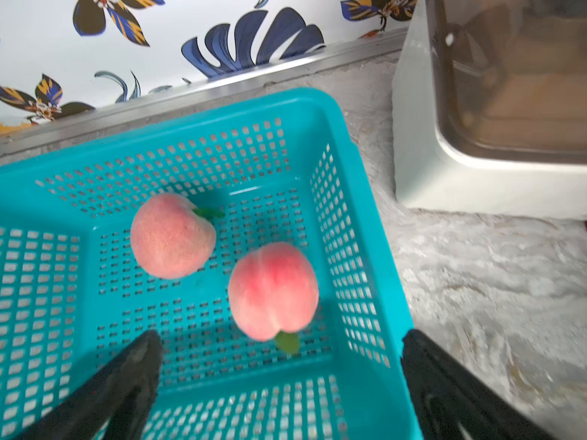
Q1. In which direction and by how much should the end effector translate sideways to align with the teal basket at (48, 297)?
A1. left 24.0 cm

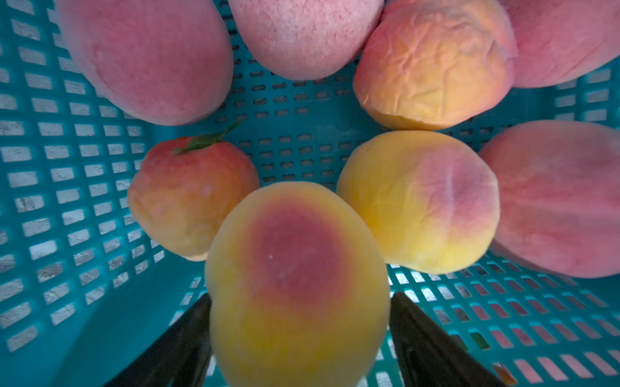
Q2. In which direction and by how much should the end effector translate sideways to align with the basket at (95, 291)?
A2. left 12.1 cm

